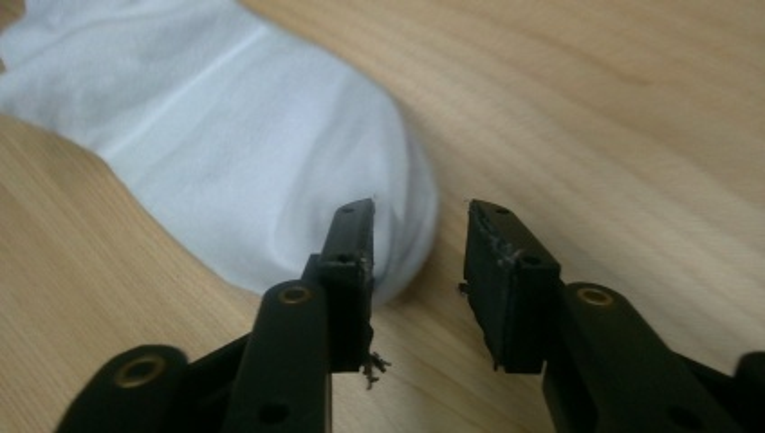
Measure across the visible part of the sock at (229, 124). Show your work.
Real size ≈ 8.7 cm
Edges: (158, 220), (295, 38)
Apparent size = √((295 − 158)² + (220 − 38)²) = 228 px
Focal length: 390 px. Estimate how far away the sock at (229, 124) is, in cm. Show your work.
Distance = focal length × real size ÷ apparent size = 390 × 8.7 ÷ 228 = 14.9 cm
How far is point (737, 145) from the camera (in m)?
0.120
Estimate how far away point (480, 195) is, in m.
0.132
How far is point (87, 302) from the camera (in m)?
0.151
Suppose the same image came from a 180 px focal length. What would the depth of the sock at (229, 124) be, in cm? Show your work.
Distance = focal length × real size ÷ apparent size = 180 × 8.7 ÷ 228 = 6.9 cm
